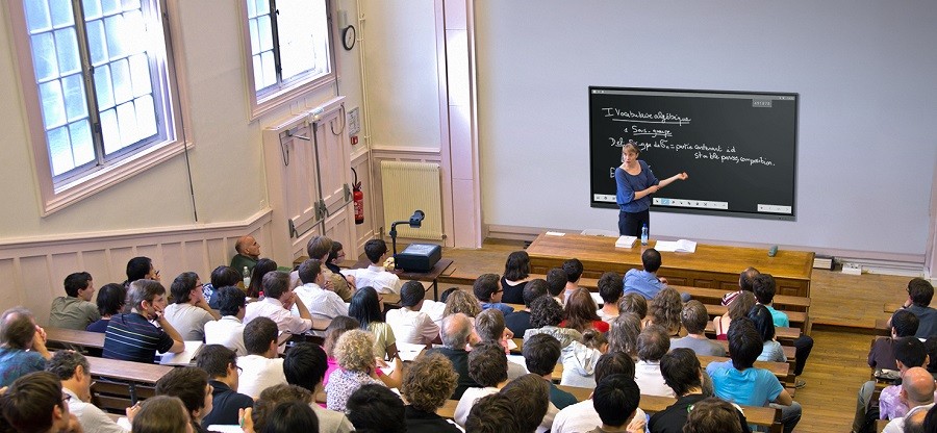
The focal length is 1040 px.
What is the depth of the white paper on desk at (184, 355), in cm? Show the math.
Edges: (158, 362), (204, 343)
Physical size ≈ 29.3 cm
Apparent size = √((204 − 158)² + (362 − 343)²) = 50 px
Distance from the camera = focal length × physical size / apparent size = 1040 × 29.3 / 50 = 609.4 cm
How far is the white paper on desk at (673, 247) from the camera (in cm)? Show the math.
Edges: (655, 244), (696, 246)
Physical size ≈ 37.8 cm
Apparent size = √((696 − 655)² + (246 − 244)²) = 41 px
Distance from the camera = focal length × physical size / apparent size = 1040 × 37.8 / 41 = 958.8 cm
